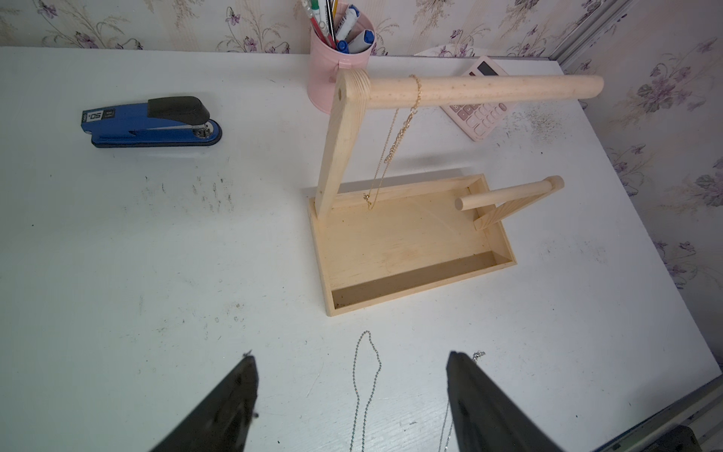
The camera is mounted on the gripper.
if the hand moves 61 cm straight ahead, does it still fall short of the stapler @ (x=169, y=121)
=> No
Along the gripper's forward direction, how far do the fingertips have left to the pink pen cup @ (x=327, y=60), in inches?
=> About 13.6 in along the axis.
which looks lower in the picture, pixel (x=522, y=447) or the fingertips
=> In the picture, pixel (x=522, y=447) appears lower than the fingertips.
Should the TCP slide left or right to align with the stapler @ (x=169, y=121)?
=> left
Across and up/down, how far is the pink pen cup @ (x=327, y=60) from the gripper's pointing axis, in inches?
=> The alignment correction needed for the pink pen cup @ (x=327, y=60) in the gripper's own frame is 1.6 in left and 4.6 in up.
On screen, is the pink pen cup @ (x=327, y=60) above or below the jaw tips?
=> The pink pen cup @ (x=327, y=60) appears above the jaw tips in the picture.
